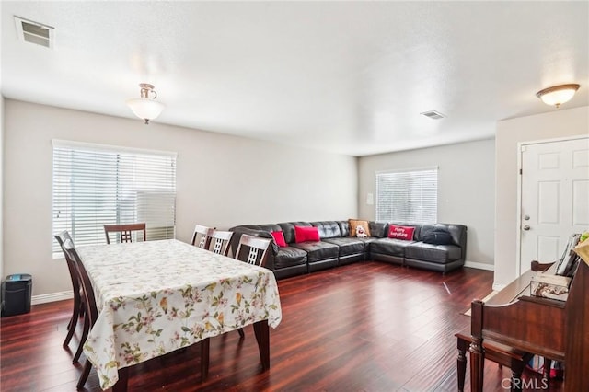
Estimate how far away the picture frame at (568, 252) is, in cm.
165.5
